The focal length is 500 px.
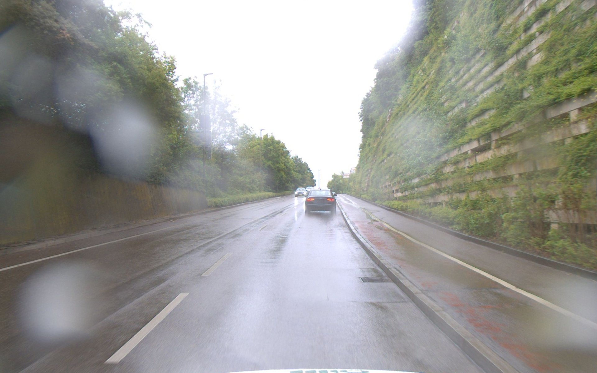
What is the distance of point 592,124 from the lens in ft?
33.0

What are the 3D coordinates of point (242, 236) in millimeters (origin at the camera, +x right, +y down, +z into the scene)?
(-1923, 1576, 15786)

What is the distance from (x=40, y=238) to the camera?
12601 mm

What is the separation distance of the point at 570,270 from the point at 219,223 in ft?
45.8

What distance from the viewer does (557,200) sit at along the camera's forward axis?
9.55 meters

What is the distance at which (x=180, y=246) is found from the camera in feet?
41.5

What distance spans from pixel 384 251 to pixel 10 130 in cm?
934

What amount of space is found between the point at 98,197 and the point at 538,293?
45.4ft

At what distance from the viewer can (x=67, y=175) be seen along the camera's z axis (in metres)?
14.8

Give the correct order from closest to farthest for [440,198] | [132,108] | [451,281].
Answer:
[451,281], [132,108], [440,198]

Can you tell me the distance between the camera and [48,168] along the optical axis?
1376 centimetres

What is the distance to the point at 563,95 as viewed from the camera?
1151cm

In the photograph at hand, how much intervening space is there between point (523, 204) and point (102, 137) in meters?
14.1

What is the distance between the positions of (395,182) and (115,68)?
76.9ft

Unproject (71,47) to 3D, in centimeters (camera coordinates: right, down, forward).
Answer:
(-538, -301, 1168)

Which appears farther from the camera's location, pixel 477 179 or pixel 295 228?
pixel 295 228

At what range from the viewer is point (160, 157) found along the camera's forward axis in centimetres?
2338

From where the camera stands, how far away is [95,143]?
57.5 ft

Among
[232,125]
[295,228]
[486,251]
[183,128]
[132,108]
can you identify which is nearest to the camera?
[486,251]

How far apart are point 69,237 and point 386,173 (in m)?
31.9

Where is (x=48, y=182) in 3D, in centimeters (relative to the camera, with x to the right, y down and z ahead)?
(-689, -2, 1358)

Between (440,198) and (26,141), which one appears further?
(440,198)

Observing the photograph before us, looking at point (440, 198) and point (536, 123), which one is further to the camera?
point (440, 198)
